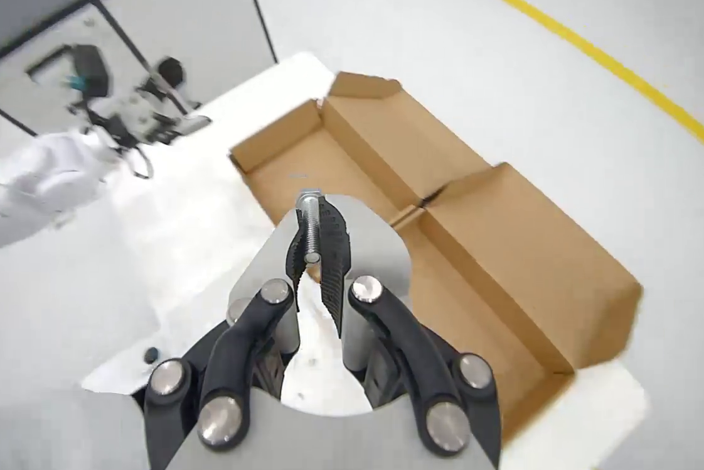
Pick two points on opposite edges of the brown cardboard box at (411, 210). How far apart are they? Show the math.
Physical size: about 65.0 cm
Edges: (300, 106), (580, 367)
Size in the image = sqrt((580 - 300)^2 + (367 - 106)^2) = 383 px
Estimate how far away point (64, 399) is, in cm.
43.9
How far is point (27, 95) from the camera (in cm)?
65.9
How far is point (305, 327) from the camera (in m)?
0.514
